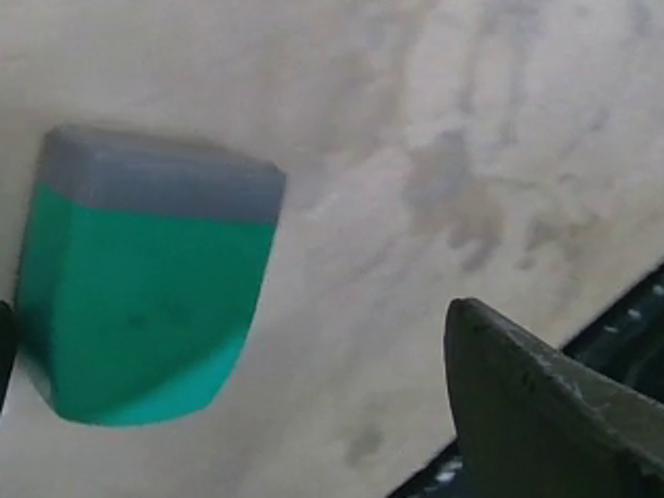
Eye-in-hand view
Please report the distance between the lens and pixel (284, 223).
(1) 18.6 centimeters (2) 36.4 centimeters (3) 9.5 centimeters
1
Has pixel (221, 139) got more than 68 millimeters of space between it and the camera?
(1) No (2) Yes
2
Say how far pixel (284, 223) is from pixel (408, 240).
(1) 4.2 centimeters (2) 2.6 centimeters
1
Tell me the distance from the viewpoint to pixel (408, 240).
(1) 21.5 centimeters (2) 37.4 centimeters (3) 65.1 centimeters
1
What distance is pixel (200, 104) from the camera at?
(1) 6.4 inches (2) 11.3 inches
1
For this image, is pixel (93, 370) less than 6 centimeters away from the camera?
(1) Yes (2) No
2
